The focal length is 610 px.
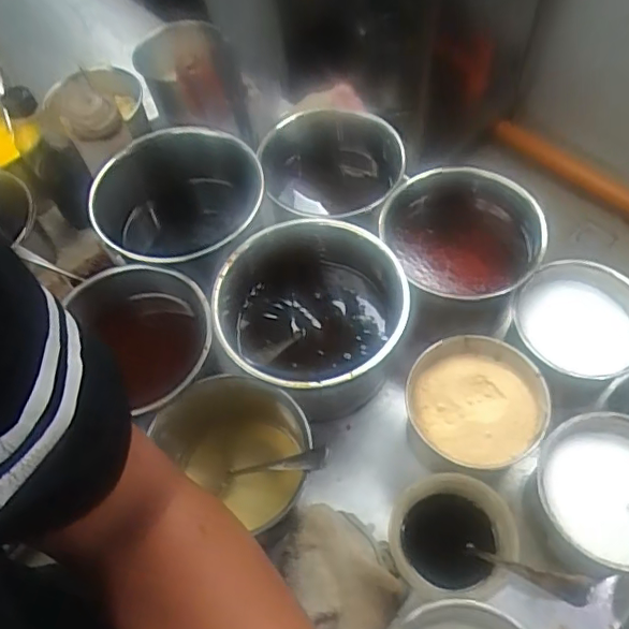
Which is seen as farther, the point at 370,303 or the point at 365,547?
the point at 370,303

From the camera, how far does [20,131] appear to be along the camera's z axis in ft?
2.144

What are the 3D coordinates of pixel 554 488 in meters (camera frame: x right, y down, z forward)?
(0.198, 0.144, 0.500)

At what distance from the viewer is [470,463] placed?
52.2cm

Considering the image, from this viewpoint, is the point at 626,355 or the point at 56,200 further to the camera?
the point at 56,200

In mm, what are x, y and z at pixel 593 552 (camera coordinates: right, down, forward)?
(216, 185, 472)

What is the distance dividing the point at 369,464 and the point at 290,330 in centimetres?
15.8

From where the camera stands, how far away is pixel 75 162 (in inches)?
27.55

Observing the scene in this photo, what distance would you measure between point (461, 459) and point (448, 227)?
0.855ft

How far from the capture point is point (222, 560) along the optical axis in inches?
12.43

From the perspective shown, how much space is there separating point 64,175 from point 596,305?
0.608 metres

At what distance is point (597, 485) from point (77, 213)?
0.638 metres

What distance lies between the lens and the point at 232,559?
1.045ft

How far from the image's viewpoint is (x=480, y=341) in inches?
22.12

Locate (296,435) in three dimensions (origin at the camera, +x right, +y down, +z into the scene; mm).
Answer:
(-17, 119, 598)

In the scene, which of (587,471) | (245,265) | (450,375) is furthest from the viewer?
(245,265)

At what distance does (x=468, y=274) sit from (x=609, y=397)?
0.199 metres

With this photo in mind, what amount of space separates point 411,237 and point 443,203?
0.198 ft

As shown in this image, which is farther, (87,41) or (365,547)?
(87,41)

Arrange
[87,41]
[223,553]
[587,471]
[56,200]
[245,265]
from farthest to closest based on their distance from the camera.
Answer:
[87,41] → [56,200] → [245,265] → [587,471] → [223,553]

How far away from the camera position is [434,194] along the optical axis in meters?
0.626

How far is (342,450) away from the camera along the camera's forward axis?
61.4cm

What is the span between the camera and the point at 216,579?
1.012ft
